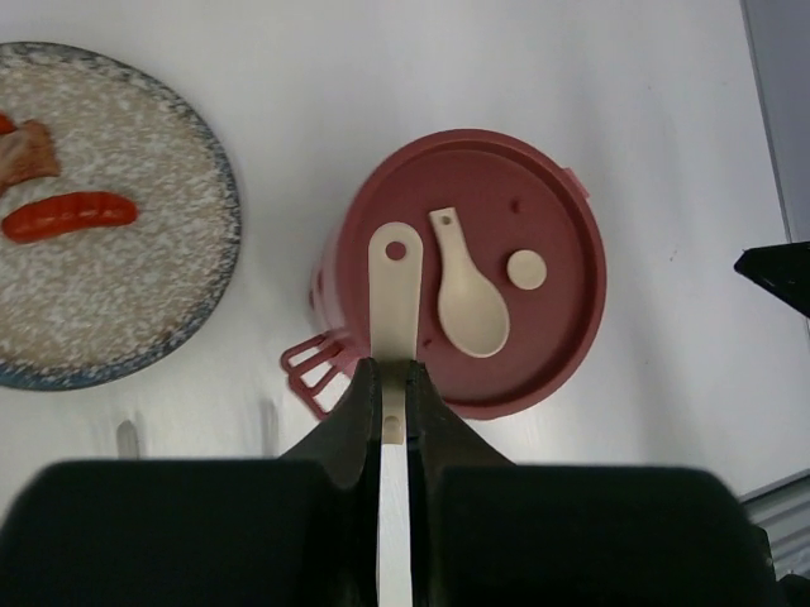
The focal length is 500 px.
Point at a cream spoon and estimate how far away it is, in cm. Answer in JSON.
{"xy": [468, 304], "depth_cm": 24.3}
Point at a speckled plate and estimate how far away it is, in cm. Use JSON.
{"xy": [127, 304], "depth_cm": 40.6}
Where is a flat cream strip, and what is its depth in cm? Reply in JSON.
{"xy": [395, 285], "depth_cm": 13.8}
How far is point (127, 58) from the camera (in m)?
0.42
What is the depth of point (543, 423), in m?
0.51
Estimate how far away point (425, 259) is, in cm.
24.8
